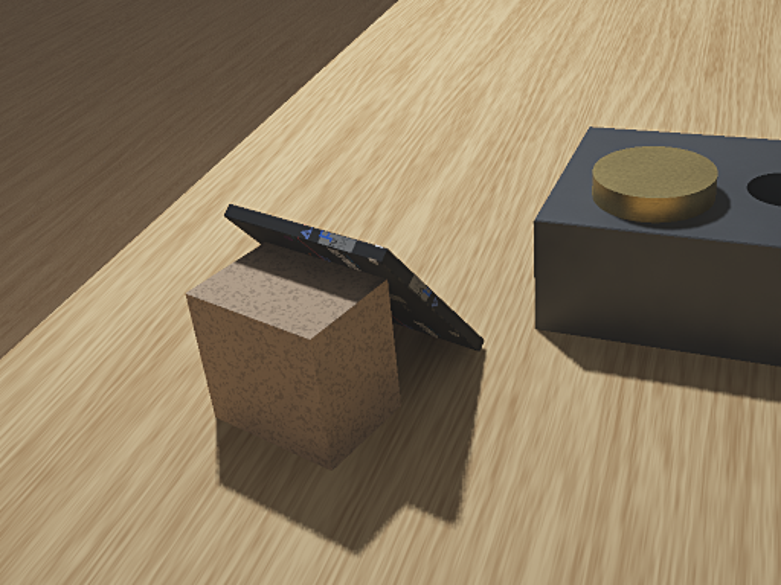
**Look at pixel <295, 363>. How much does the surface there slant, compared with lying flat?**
90°

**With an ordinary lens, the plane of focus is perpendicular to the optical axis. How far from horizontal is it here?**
58°

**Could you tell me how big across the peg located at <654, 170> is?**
0.048 meters

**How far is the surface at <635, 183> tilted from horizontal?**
0°

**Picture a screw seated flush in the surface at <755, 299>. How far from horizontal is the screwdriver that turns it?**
0°

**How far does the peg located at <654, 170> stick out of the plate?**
0.010 meters

